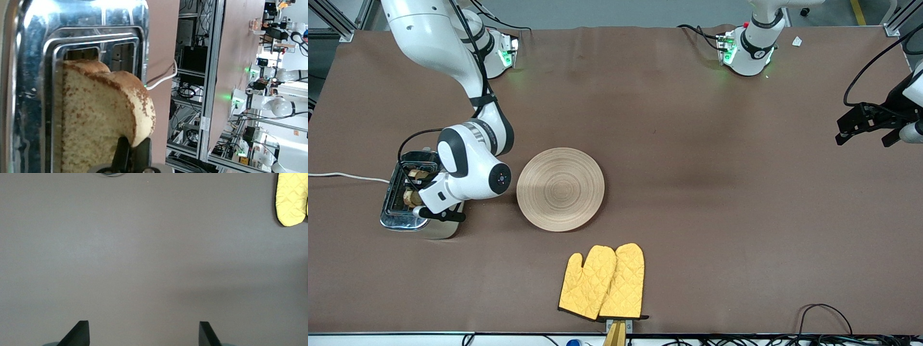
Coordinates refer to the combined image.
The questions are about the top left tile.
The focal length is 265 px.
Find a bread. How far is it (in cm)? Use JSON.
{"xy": [99, 123], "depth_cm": 16.4}
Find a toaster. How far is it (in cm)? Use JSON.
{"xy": [34, 27], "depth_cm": 14.2}
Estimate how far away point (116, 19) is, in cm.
20.6
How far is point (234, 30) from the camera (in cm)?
171.8
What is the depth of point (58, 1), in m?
0.15
